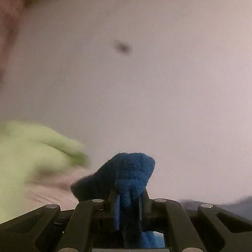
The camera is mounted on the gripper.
Say which is nearer to the lens: point 238,135 or point 108,138. Use a full sentence.
Between point 238,135 and point 108,138, the one closer to the camera is point 238,135.
Which one is more in the foreground, point 165,162 or point 67,33? Use a full sentence.
In the comparison between point 165,162 and point 67,33, the closer to the camera is point 165,162.
How far apart, point to point, are point 175,158 and point 238,135? Answer in inches. Use a full sentence.
In the real scene, point 175,158 and point 238,135 are separated by 8.9 inches, point to point.
Is the gap between the camera and point 224,214 smaller than 5 inches?
yep
Checking: how far is point 175,158 from my camera right now? Answer in inches. Use a full sentence.
Point 175,158 is at a depth of 26.0 inches.
